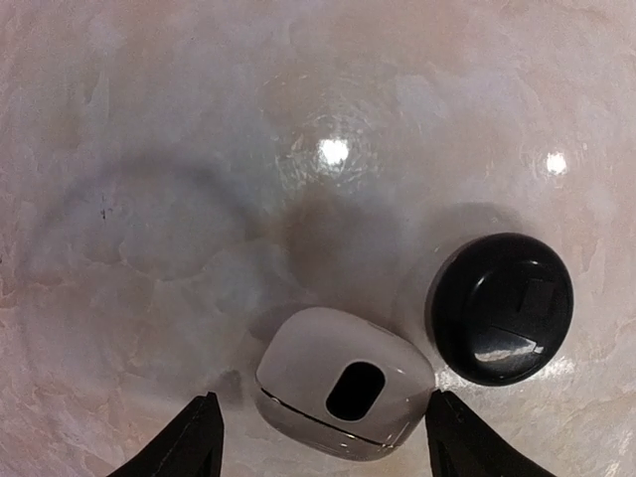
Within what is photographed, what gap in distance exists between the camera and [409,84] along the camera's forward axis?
10.5 cm

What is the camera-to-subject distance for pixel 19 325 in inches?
4.82

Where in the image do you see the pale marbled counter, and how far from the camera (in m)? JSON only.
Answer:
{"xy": [150, 199], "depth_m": 0.113}

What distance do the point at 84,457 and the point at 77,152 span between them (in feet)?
0.490

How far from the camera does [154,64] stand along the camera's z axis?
0.108 m

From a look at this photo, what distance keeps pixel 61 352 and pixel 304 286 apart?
4.58 inches

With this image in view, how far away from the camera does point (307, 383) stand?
0.301ft

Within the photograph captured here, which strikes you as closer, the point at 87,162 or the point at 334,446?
the point at 334,446

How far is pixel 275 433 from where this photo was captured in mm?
118

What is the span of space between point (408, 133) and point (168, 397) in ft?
0.429

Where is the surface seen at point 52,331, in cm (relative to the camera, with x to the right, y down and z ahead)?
(-11.9, 4.1, 12.1)

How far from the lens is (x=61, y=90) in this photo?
0.111 meters

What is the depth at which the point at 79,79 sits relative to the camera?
0.110 m

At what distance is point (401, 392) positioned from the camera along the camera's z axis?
0.090m

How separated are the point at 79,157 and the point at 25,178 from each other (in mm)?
36

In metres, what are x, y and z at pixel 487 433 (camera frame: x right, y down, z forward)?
(0.039, 0.045, 0.066)

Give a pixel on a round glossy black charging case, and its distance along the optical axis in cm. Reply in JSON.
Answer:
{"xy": [499, 309], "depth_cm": 9.1}
